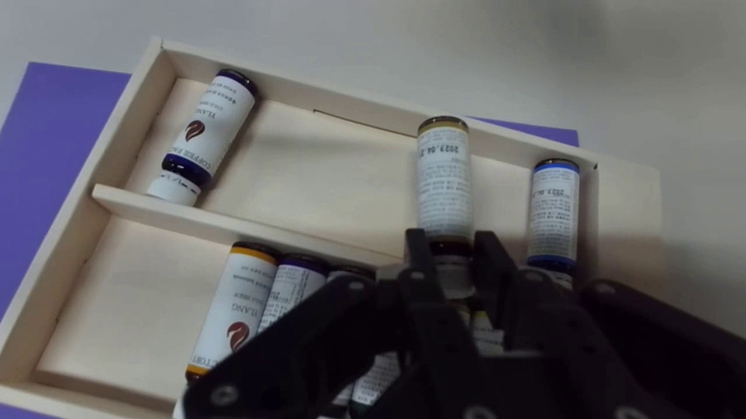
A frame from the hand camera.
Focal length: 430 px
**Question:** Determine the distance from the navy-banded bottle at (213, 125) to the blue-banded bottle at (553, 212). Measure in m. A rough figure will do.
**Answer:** The distance is about 0.18 m.

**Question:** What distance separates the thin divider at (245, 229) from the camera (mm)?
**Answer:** About 198 mm.

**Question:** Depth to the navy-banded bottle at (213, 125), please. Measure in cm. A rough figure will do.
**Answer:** Maybe 21 cm.

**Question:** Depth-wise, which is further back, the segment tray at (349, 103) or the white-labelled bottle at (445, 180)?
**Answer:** Looks like the segment tray.

